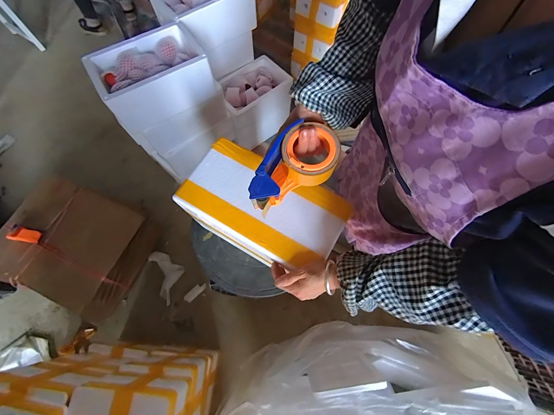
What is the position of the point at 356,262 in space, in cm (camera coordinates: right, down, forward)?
(12.3, 8.6, 38.6)

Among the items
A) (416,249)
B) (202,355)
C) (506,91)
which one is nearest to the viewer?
(506,91)

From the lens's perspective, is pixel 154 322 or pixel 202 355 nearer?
pixel 202 355

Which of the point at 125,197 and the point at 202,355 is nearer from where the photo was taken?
the point at 202,355

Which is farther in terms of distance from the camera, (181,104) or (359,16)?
(181,104)

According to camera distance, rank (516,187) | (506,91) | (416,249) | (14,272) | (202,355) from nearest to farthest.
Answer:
(506,91), (516,187), (416,249), (202,355), (14,272)

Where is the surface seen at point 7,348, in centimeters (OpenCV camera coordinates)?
(-113.6, 59.5, 105.5)

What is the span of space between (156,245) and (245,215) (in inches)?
32.34

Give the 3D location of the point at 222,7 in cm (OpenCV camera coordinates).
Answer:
(-20.3, -75.0, 93.8)

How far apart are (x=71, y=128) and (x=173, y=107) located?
44.11 inches

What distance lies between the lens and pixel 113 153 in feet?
4.582

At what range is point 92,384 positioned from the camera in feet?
1.871

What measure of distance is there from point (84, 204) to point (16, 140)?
93.0 centimetres

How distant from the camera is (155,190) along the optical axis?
1231 millimetres

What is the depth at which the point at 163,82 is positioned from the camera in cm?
75.6

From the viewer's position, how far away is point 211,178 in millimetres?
511

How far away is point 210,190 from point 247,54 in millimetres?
1009

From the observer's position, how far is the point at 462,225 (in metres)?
0.231

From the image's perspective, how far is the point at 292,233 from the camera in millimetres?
472

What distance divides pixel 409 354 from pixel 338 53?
33.02 inches

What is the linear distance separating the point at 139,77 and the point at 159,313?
88.1 centimetres

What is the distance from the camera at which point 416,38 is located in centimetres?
19.0

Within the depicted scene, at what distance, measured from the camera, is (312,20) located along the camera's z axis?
1257mm
